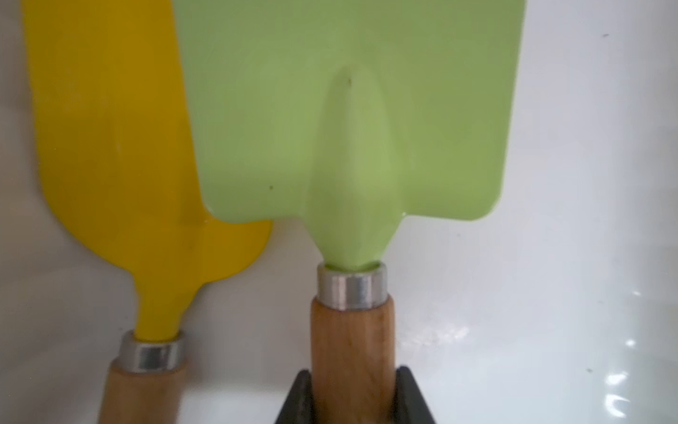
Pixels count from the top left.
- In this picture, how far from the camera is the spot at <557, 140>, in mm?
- 116 mm
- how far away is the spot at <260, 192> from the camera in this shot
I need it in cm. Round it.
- 7 cm
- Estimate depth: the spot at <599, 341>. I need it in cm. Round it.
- 13 cm
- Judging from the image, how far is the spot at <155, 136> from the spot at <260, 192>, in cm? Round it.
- 4 cm
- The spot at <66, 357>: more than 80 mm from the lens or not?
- yes
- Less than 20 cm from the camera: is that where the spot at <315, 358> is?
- yes
